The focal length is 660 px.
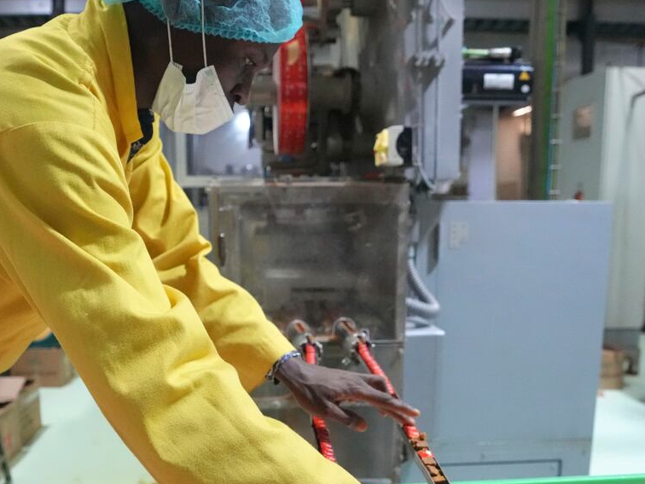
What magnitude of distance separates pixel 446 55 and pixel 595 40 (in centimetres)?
735

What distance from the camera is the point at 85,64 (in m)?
1.15

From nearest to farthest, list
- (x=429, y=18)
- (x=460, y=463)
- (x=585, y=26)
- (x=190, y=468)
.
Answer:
(x=190, y=468), (x=429, y=18), (x=460, y=463), (x=585, y=26)

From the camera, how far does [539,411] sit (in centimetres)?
351

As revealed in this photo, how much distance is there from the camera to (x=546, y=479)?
1506mm

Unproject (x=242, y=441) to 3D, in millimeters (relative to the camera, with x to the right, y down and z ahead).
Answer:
(-114, 285, 904)

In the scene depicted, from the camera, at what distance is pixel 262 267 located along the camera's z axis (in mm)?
2880

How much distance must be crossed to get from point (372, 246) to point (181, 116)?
61.2 inches

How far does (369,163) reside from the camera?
3522 millimetres

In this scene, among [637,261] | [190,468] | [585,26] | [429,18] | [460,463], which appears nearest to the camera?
[190,468]

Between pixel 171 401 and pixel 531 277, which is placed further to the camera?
pixel 531 277

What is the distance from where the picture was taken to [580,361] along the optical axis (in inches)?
139

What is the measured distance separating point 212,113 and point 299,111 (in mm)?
1599

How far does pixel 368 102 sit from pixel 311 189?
79 centimetres

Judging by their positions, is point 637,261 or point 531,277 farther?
point 637,261

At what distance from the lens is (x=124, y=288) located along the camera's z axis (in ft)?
3.02

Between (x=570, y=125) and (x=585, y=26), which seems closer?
(x=570, y=125)

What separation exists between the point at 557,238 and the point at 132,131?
265cm

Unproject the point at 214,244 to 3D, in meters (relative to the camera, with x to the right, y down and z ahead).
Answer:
(-0.47, 0.02, 2.83)

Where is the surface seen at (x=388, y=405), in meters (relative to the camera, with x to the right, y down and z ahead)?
(0.14, 0.35, 1.40)

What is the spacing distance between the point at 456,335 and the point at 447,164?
0.92 m

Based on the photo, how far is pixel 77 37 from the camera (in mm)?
1221

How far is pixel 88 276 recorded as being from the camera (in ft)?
2.99
